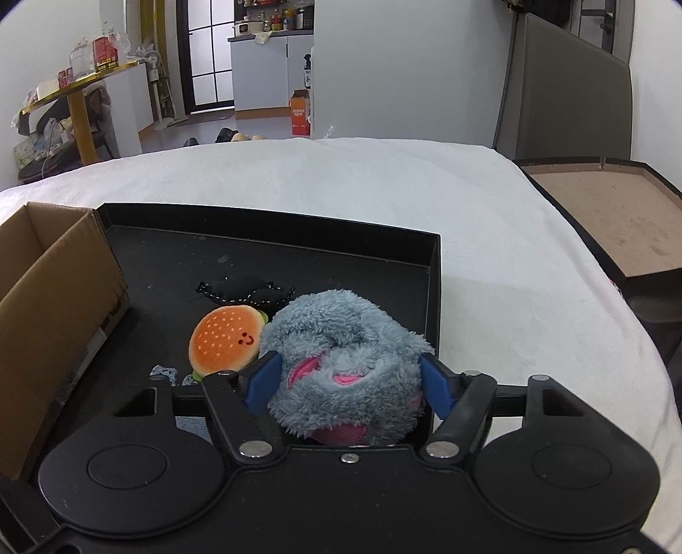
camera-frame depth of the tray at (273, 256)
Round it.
about 0.26 m
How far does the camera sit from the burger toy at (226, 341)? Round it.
about 0.16 m
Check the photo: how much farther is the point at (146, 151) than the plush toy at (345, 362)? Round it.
about 1.70 m
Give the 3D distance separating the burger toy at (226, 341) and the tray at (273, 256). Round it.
about 0.11 m
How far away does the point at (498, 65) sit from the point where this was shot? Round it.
about 1.06 m
